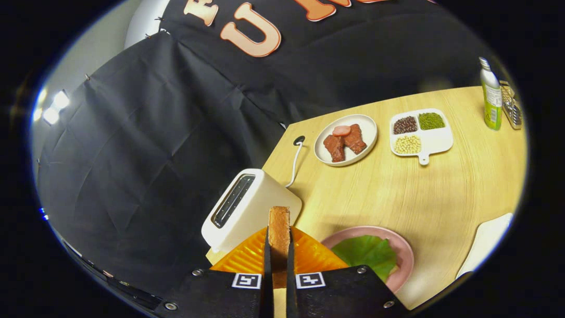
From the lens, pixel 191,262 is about 75.4cm away.
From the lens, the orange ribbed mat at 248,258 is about 8.9cm away.
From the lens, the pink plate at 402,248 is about 17.8cm away.
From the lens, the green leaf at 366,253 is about 22.4cm away.
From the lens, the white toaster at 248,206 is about 30.8cm away.
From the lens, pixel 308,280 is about 6.2cm away.
